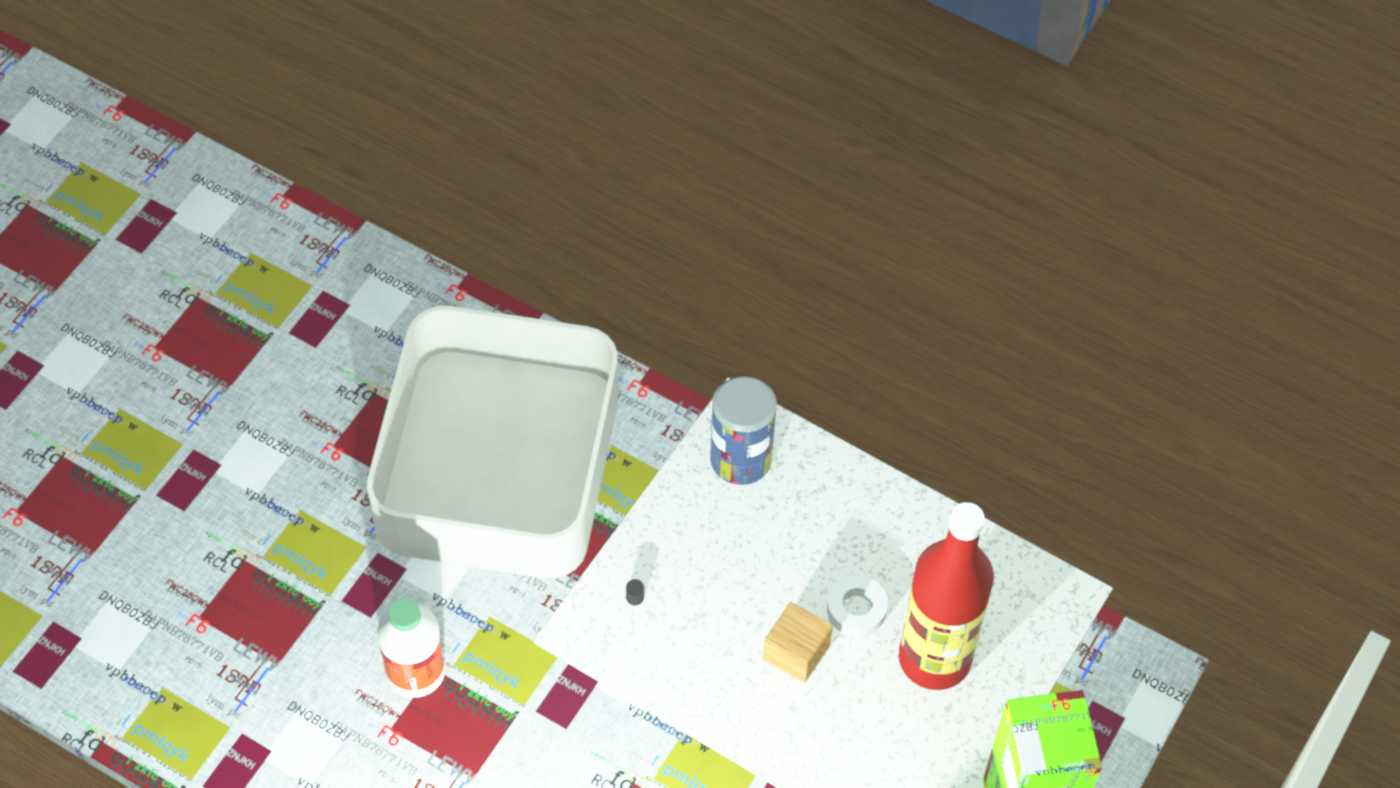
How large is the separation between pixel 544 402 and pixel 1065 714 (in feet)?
2.297

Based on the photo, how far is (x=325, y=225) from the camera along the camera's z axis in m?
2.808

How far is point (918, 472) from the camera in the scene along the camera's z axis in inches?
144.19

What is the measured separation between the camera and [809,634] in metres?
2.500

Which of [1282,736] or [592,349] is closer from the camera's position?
[592,349]

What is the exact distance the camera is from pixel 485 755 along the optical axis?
2483 millimetres

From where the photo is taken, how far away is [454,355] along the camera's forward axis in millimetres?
2719

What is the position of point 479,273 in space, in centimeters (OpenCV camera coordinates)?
(-33.9, -18.5, 382.9)

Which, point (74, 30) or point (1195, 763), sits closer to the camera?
point (1195, 763)

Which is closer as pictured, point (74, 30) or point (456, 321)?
point (456, 321)

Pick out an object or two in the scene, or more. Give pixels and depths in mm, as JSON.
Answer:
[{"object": "bottle", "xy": [411, 648], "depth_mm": 2430}, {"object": "can", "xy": [742, 430], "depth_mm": 2542}]

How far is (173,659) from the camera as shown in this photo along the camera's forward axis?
253.0 cm

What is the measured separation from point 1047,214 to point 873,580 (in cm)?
146.5

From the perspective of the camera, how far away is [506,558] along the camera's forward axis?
2561 mm

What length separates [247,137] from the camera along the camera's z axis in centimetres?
395.4

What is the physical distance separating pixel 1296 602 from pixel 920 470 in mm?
569

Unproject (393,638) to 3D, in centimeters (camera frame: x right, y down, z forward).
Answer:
(-29.9, 23.8, 242.8)

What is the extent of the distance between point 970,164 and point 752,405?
1.496m
